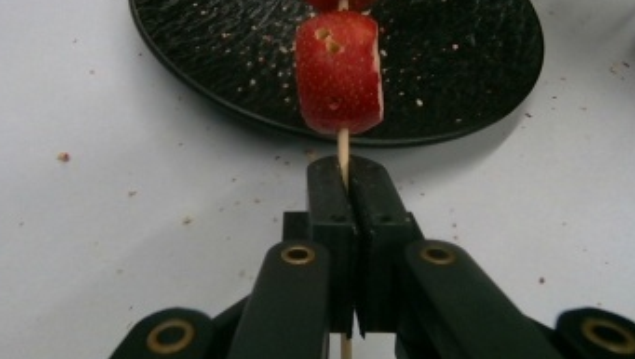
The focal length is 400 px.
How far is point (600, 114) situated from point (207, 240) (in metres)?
0.208

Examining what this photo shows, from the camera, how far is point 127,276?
0.435 feet

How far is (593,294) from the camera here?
0.157m

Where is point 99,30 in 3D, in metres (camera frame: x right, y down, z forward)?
(-0.108, -0.074, 0.192)

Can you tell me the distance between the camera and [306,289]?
0.064m

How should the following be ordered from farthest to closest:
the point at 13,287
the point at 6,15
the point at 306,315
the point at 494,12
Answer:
the point at 494,12 → the point at 6,15 → the point at 13,287 → the point at 306,315

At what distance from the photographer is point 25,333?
119 mm

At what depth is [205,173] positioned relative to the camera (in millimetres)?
158

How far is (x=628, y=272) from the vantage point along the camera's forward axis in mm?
165

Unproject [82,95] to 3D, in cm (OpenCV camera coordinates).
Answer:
(-10.3, -3.7, 16.9)

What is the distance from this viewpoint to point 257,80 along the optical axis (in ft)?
0.551

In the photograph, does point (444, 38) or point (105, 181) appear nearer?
point (105, 181)

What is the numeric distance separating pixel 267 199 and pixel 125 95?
8.1cm

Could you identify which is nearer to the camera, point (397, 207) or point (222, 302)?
point (397, 207)

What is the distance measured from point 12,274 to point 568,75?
0.903 feet

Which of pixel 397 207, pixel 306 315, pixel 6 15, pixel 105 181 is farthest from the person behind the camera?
pixel 6 15

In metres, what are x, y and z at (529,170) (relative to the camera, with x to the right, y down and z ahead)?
(0.096, -0.004, 0.186)

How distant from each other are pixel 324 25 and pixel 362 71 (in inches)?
0.53

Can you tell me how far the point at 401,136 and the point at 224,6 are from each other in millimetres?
114

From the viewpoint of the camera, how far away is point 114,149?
0.157 meters

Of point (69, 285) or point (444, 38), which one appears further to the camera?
point (444, 38)

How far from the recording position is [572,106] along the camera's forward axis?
0.703 ft

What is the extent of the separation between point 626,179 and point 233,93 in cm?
18.2
